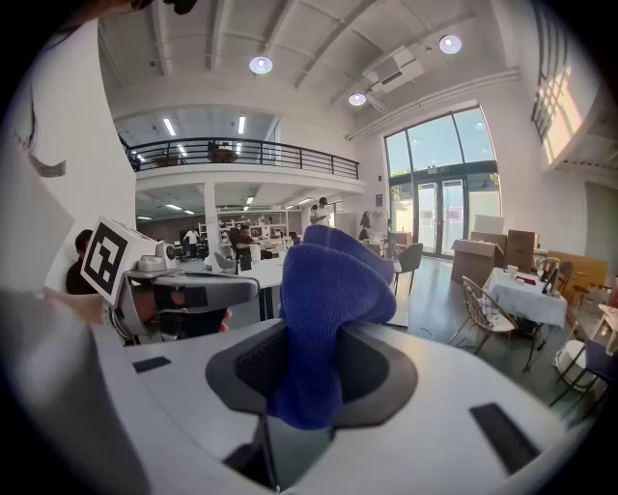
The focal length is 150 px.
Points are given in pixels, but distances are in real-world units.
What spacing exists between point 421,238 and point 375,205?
206.6 centimetres

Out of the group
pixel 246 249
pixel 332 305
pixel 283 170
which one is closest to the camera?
pixel 332 305

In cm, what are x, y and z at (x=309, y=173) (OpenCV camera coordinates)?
(-9.7, -233.4, 429.9)

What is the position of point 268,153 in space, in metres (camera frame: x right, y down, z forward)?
(-1.392, -3.014, 4.081)

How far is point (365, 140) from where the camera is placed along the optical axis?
5.04m

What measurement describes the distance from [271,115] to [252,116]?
2.438 ft

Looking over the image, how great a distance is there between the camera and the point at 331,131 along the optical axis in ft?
15.95

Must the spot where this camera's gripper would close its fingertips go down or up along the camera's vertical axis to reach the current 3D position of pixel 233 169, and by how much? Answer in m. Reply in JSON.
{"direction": "up", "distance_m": 2.045}

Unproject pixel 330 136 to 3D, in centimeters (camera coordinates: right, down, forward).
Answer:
(71.7, -437.7, 492.7)

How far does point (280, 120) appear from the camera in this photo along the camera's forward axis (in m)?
3.96

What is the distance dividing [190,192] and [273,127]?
4.13m

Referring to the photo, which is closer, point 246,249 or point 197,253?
point 246,249

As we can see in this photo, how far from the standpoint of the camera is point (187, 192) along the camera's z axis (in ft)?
12.77

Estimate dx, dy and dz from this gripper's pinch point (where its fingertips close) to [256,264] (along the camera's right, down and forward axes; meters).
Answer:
(-0.511, 0.102, 1.184)

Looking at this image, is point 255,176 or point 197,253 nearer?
point 255,176

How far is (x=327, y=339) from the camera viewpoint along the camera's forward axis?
0.335 feet

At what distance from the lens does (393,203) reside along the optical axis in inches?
189.02

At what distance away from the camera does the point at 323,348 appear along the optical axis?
10.2 cm

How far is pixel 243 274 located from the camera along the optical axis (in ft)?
3.42

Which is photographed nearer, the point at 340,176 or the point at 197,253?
the point at 340,176

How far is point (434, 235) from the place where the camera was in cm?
376.1

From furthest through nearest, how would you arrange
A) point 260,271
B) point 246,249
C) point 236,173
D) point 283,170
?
point 283,170
point 236,173
point 246,249
point 260,271

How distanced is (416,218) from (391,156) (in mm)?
2515

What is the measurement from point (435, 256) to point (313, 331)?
5.30 m

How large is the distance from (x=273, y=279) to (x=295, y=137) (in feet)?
17.36

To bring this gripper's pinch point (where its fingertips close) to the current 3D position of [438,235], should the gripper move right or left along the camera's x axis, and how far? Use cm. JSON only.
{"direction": "right", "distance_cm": 385.2}

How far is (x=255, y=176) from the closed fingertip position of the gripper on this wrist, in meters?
4.28
